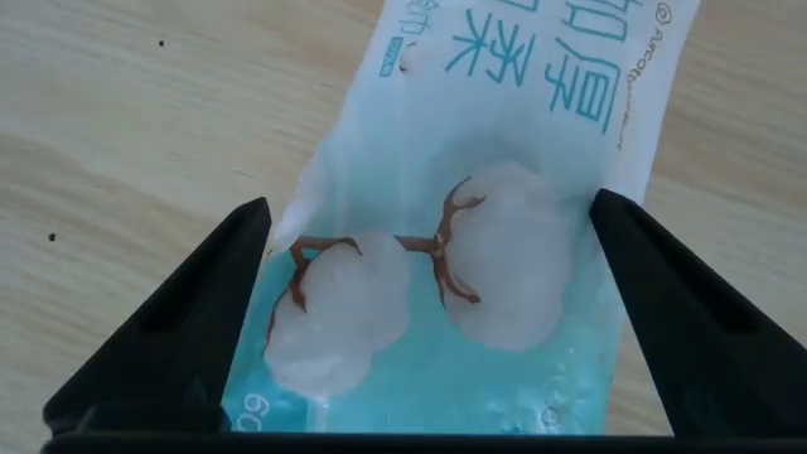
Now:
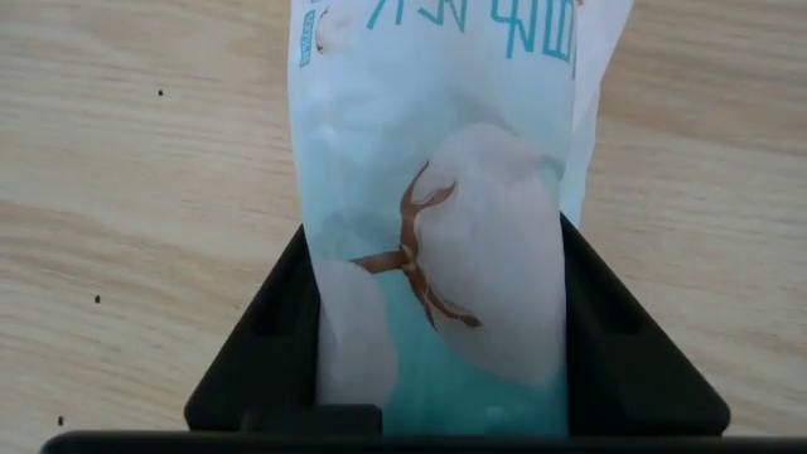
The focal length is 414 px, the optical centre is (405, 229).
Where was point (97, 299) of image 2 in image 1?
[52, 237]
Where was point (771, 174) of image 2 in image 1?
[718, 217]
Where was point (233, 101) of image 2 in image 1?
[238, 65]
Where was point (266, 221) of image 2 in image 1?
[250, 185]
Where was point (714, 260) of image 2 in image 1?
hidden
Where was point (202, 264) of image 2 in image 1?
[175, 217]
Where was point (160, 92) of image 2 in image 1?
[161, 43]
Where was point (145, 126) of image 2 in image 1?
[141, 73]
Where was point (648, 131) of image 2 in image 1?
hidden
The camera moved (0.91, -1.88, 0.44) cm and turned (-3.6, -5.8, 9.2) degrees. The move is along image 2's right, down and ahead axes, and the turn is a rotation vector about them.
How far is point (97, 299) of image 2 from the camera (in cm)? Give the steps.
In image 1: (52, 237)
Lens distortion: small
Corrected for the turn = (52, 237) rotated by (3.6, 5.8, -9.2) degrees = (123, 260)
Shift in y = 260 - 299 = -39 px
Pixels from centre = 260 - 229 = 31 px
Depth = (focal length * move down - pixels from centre * move ahead) / shift = (414 * (-1.88) - 31 * 0.44) / (-39) = (-778.32 - 13.64) / (-39) = -791.96 / (-39) = 20.3 cm
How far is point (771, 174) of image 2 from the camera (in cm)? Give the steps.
In image 1: (718, 217)
Lens distortion: small
Corrected for the turn = (718, 217) rotated by (3.6, 5.8, -9.2) degrees = (783, 130)
Shift in y = 130 - 174 = -44 px
Pixels from centre = 130 - 229 = -99 px
Depth = (focal length * move down - pixels from centre * move ahead) / shift = (414 * (-1.88) - (-99) * 0.44) / (-44) = (-778.32 - (-43.56)) / (-44) = -734.76 / (-44) = 16.7 cm
